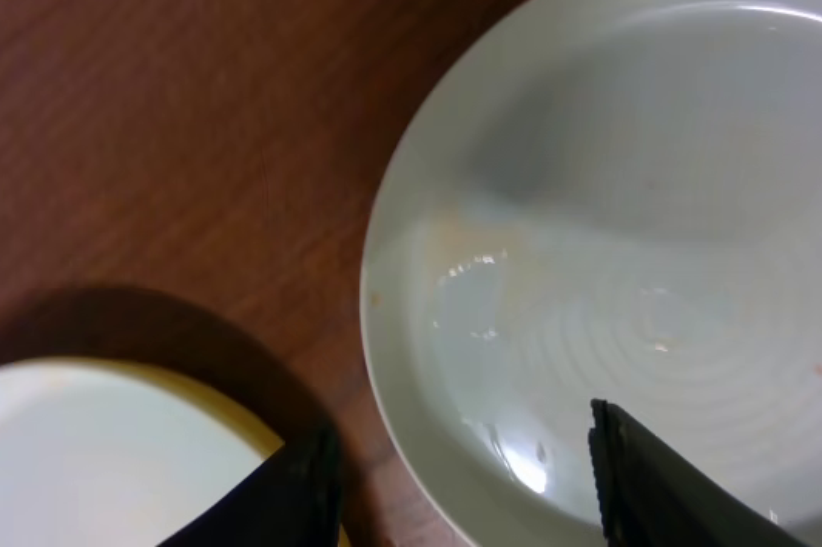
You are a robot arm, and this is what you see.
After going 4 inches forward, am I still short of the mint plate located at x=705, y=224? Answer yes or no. No
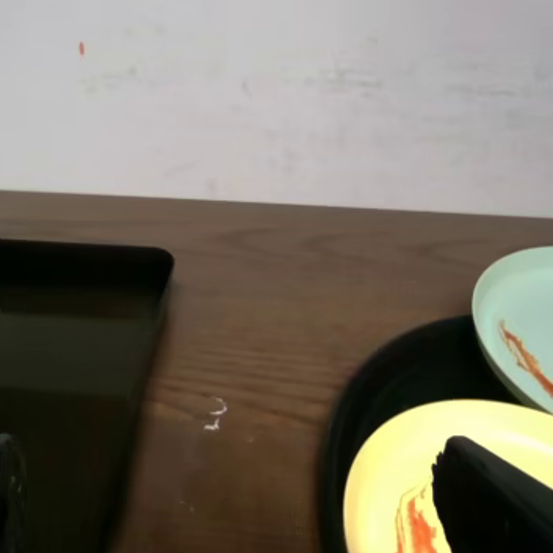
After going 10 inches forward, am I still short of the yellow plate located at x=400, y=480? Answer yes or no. No
